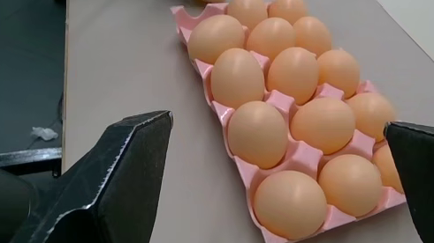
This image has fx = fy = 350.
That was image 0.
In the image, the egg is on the right.
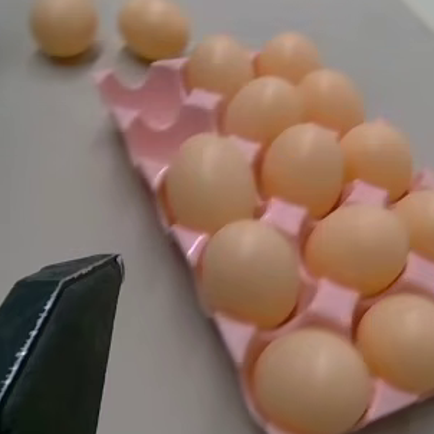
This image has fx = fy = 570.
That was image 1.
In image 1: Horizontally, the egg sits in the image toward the right.
